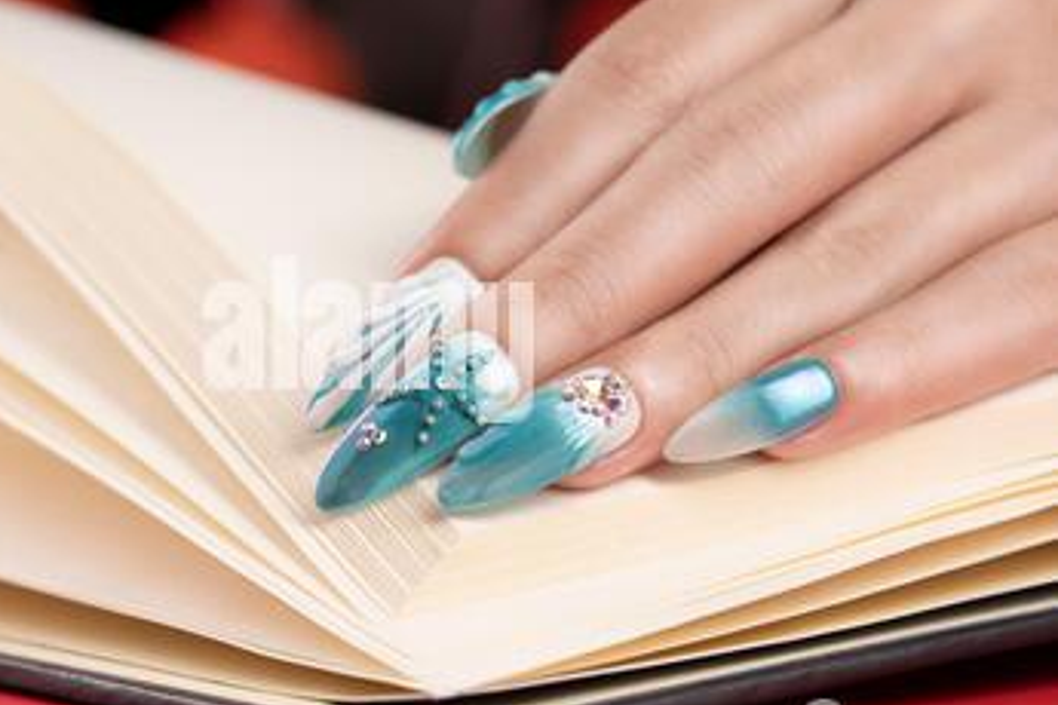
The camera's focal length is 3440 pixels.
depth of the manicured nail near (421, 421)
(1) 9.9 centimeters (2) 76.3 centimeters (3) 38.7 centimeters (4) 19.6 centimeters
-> (3) 38.7 centimeters
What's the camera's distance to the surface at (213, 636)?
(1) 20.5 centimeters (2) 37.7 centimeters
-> (2) 37.7 centimeters
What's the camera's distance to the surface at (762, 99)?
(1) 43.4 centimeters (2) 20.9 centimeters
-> (1) 43.4 centimeters
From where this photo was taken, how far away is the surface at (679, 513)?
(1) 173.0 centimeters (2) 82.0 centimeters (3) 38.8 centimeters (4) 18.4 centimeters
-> (3) 38.8 centimeters
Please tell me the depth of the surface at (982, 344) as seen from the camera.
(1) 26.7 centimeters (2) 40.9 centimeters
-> (2) 40.9 centimeters
